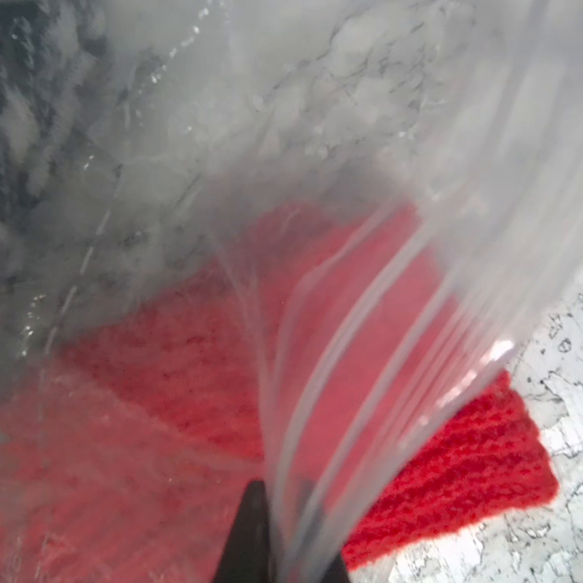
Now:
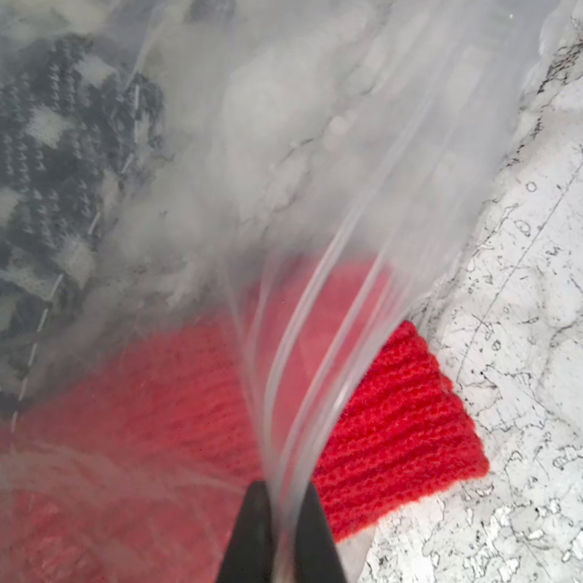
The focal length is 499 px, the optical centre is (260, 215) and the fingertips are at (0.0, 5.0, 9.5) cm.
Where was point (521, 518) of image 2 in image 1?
out of view
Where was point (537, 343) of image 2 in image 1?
out of view
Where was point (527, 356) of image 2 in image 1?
out of view
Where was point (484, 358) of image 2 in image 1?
[547, 362]
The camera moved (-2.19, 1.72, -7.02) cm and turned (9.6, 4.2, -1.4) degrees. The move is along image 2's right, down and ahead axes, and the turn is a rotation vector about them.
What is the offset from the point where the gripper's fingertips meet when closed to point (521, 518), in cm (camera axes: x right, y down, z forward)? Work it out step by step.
Same point in image 1: out of view, so can't triangulate
Depth by eye ≈ 23.7 cm
Right of the camera ≈ 12.4 cm
Down from the camera ≈ 13.5 cm
Offset = (right, down, depth) − fingertips = (12.4, 13.5, 23.7) − (0.0, 5.0, 9.5) = (12.4, 8.5, 14.2) cm
Would the fingertips close on that exact spot? no
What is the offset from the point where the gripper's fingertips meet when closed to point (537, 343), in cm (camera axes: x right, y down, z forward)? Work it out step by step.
Same point in image 1: out of view, so can't triangulate
Depth by eye ≈ 25.0 cm
Right of the camera ≈ 13.8 cm
Down from the camera ≈ 6.0 cm
Offset = (right, down, depth) − fingertips = (13.8, 6.0, 25.0) − (0.0, 5.0, 9.5) = (13.8, 1.0, 15.5) cm
Would the fingertips close on that exact spot? no
